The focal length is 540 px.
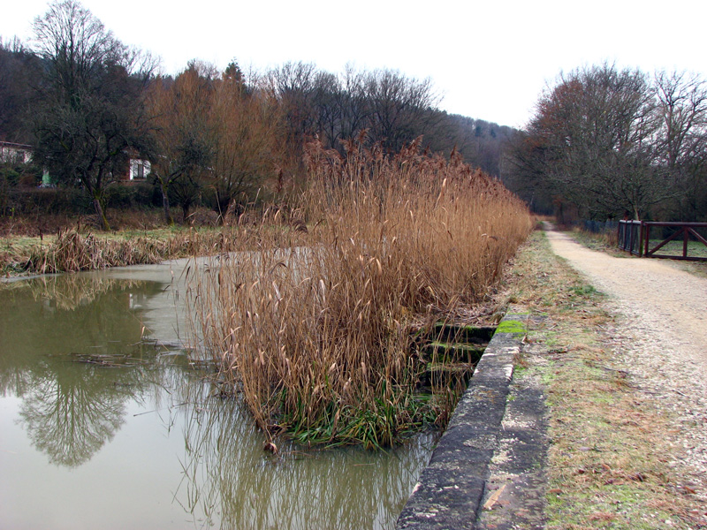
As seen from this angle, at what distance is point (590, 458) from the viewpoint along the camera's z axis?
6.86 feet

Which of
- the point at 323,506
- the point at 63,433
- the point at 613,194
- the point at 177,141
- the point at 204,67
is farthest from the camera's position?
the point at 204,67

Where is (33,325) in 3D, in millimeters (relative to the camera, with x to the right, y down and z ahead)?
(-3884, 734, 6605)

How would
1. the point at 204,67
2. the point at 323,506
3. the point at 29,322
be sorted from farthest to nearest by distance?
the point at 204,67 → the point at 29,322 → the point at 323,506

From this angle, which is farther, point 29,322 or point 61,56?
point 61,56

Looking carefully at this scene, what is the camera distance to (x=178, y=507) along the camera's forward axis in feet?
9.30

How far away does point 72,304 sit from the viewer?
7906 millimetres

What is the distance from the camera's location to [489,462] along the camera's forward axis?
212 cm

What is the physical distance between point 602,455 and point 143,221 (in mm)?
18817

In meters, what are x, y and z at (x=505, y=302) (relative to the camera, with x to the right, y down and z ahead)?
(1.47, 0.36, 5.26)

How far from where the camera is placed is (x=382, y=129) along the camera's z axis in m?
32.9

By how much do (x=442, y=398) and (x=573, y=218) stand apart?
29955 millimetres

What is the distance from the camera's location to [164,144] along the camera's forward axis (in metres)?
19.4

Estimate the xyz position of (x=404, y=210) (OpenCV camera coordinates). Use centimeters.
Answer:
(46, -49, 493)

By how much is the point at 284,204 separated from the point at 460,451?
8.83 feet

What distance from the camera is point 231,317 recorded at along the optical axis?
3.91 m

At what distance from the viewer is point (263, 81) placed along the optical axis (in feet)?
97.1

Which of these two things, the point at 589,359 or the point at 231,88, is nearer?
the point at 589,359

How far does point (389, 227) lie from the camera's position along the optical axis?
14.9 feet

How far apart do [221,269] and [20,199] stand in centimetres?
1753

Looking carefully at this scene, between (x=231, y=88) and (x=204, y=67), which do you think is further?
(x=204, y=67)

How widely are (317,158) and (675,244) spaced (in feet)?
57.3

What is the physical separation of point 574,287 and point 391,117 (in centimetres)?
2818
